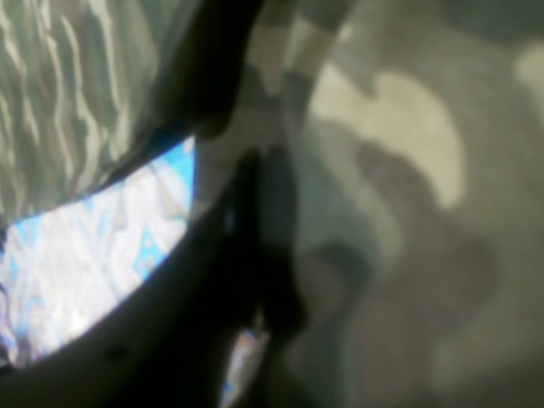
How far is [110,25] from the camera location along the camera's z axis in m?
0.16

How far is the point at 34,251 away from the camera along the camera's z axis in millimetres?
260

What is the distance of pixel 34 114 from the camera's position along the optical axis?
230mm

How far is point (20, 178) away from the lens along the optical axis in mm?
257

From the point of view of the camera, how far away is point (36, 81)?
220 mm

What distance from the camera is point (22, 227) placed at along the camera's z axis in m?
0.27

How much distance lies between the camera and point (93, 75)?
6.72 inches
